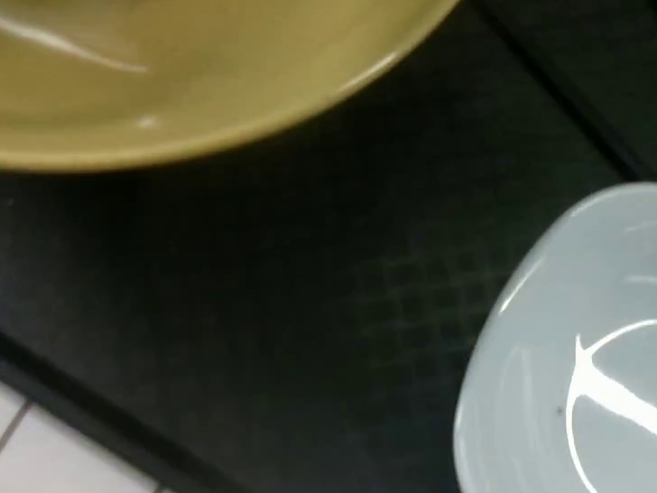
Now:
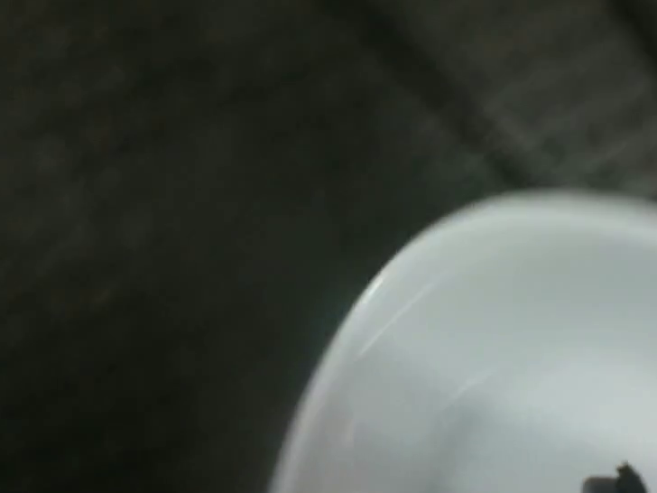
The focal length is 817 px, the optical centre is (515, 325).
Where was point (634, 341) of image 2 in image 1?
out of view
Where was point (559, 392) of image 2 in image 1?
out of view
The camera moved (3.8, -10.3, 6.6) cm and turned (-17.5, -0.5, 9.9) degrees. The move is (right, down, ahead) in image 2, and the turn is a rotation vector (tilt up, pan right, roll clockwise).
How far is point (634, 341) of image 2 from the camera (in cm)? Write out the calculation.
Same point in image 1: out of view, so can't triangulate
Depth ≈ 17.6 cm
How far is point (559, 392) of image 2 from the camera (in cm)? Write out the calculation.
Same point in image 1: out of view, so can't triangulate
Depth ≈ 18.5 cm
